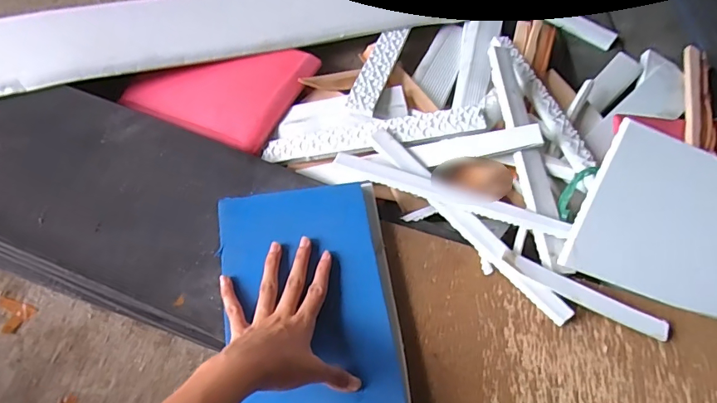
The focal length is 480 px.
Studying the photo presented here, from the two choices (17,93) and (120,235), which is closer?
(120,235)

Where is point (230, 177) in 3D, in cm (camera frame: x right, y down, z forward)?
(-14.6, -2.8, 54.1)

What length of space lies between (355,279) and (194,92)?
0.340 metres

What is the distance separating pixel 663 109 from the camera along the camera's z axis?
2.016 ft

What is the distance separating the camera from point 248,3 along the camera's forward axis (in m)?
0.660

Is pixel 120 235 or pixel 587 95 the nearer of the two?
pixel 120 235

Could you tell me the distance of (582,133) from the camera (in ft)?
1.939

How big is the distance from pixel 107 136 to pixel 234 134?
5.72 inches

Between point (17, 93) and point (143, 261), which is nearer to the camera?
point (143, 261)

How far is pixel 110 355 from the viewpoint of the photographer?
0.507 m

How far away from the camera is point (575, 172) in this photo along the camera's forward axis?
1.734ft

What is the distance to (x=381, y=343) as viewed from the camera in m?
0.437

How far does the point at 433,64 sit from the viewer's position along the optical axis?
0.685 metres

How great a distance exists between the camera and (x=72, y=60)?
1.993 ft

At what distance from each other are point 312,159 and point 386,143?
0.093 metres

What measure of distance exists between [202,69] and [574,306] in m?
0.539

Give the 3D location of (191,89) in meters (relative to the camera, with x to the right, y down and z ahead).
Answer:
(-0.219, -0.147, 0.623)

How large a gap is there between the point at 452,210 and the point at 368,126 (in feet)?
0.481

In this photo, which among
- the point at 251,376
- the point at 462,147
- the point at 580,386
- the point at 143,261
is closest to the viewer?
the point at 251,376

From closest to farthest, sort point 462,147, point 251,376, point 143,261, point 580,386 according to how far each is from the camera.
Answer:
point 251,376, point 580,386, point 143,261, point 462,147

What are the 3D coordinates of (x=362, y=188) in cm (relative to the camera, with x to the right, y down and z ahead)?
(0.4, -1.4, 51.5)

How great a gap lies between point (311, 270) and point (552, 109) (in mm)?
351

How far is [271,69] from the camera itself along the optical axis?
635 mm
